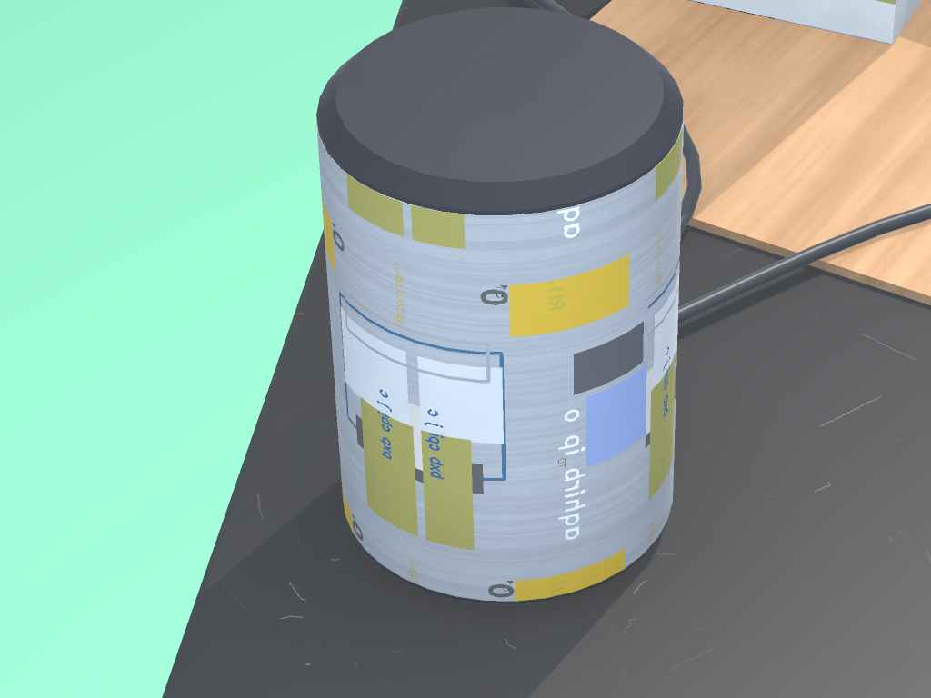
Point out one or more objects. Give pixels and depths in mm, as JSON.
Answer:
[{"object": "can", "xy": [504, 300], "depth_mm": 523}]

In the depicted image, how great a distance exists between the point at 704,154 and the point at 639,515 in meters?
0.164

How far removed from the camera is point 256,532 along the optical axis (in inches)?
23.58

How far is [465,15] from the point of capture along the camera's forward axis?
561 mm

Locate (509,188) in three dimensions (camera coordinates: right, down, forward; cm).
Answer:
(0.8, -3.1, 51.1)

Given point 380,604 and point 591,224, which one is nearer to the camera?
point 591,224

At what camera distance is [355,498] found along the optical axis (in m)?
0.581

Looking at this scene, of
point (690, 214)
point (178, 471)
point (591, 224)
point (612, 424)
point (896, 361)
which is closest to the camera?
point (591, 224)

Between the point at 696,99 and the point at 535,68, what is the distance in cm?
19.6

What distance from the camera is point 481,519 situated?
558mm

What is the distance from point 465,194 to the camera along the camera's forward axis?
0.511 metres

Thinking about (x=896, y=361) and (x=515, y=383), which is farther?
(x=896, y=361)

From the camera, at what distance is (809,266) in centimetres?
67.4

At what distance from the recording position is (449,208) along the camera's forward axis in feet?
1.678

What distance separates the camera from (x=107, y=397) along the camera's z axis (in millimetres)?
1608

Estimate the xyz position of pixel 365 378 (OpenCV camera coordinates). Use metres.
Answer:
(-0.021, 0.006, 0.553)

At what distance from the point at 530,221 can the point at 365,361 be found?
0.185 ft

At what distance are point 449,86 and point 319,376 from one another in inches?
4.90
